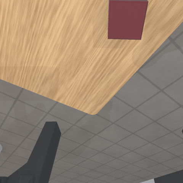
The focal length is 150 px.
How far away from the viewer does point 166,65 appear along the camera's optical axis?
0.609 feet

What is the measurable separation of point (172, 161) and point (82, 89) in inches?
13.10

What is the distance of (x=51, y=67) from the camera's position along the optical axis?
203mm

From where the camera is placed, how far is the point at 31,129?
1.023 ft

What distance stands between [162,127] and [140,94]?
10.5 centimetres

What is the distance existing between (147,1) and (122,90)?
5.06 inches

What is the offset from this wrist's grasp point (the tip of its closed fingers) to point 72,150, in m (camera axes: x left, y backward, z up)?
(0.069, -0.259, -0.119)

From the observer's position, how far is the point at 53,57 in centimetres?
19.2

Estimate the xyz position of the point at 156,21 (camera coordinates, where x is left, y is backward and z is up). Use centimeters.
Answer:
(-6.9, -15.0, 7.5)

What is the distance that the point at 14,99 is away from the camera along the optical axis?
0.254 metres

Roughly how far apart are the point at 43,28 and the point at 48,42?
1.7cm

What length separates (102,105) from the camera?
0.807 ft

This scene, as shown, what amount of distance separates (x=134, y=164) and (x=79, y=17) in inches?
15.66

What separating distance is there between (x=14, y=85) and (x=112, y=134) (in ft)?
0.665

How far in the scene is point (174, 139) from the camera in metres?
0.303

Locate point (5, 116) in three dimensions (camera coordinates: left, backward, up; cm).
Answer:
(16.2, -28.9, -4.8)

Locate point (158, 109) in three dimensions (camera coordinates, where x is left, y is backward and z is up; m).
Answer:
(-0.117, -0.243, -0.031)

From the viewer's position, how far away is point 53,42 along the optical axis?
0.178 metres

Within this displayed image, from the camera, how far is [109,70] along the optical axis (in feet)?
0.648
